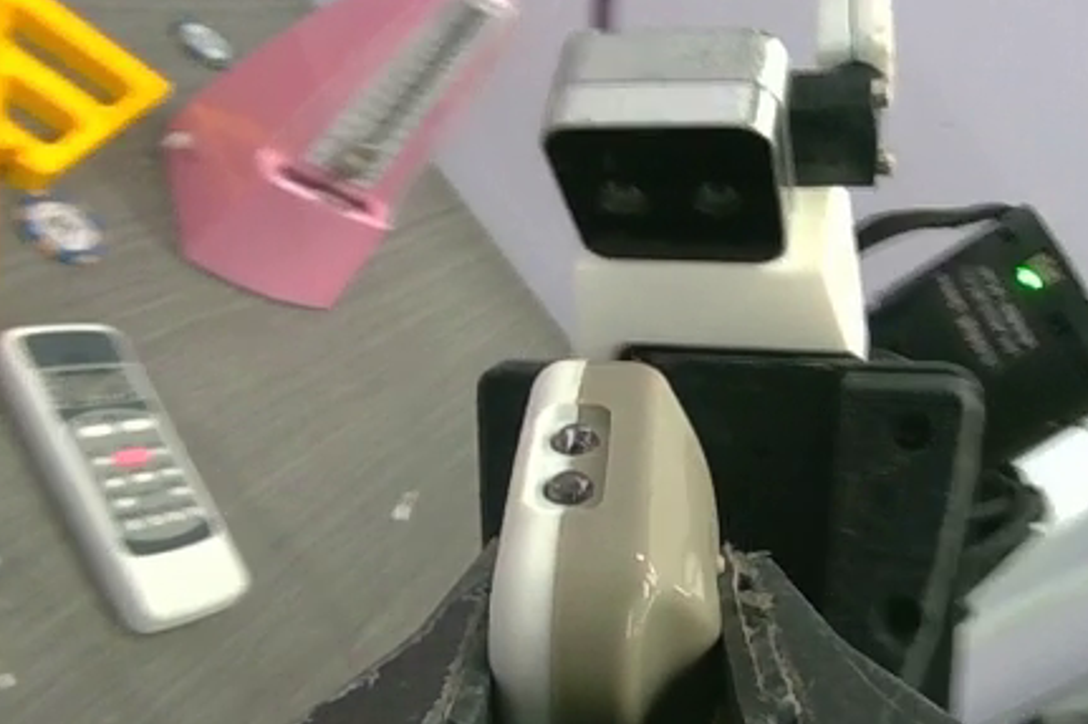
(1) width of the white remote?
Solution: approx. 53 millimeters
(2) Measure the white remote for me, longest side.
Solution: approx. 135 millimeters
